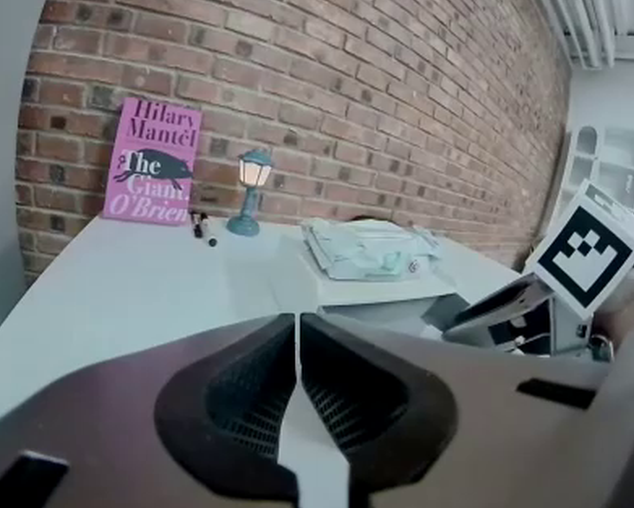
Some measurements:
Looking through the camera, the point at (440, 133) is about 79.8 cm away.
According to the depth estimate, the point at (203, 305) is 28.7 cm from the camera.
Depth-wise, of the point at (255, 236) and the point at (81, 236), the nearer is the point at (81, 236).
